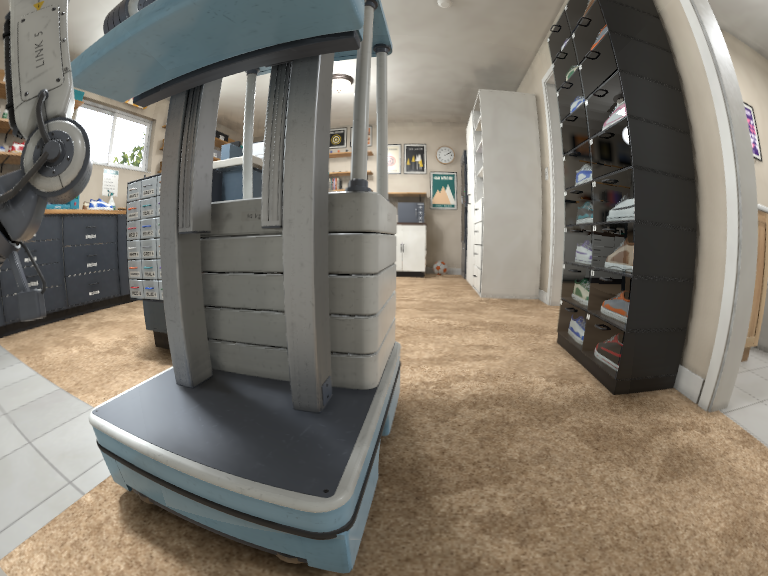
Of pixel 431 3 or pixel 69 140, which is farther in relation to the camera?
pixel 431 3

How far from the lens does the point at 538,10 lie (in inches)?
64.91

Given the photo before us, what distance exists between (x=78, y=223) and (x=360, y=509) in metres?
2.920

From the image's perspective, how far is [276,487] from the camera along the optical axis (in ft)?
1.130

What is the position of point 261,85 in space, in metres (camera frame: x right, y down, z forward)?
(-1.466, -2.423, 3.133)

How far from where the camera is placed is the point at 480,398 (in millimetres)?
1028

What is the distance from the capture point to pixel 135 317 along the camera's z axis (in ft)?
6.350

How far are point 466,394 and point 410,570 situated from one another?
72.1 cm

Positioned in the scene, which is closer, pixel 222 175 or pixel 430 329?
pixel 222 175

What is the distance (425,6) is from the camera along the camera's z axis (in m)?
1.835

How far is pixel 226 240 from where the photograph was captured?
639 millimetres

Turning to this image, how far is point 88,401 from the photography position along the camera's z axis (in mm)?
761

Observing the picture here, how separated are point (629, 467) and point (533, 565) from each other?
409 millimetres

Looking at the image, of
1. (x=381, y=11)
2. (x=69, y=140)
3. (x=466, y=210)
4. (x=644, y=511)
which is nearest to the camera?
(x=69, y=140)

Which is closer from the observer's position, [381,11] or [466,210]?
[381,11]

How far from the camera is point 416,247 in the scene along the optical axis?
4356 millimetres

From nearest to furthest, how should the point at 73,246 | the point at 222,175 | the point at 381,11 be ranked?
the point at 381,11
the point at 222,175
the point at 73,246

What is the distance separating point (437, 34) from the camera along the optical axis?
2235 millimetres

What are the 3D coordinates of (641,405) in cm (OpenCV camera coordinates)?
(90.8, 41.4, 82.6)

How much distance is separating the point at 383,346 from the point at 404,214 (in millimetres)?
3985

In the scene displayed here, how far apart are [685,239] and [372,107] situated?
4235mm

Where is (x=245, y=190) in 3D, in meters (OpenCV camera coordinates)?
(-0.441, -0.310, 0.928)

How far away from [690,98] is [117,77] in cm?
174.2
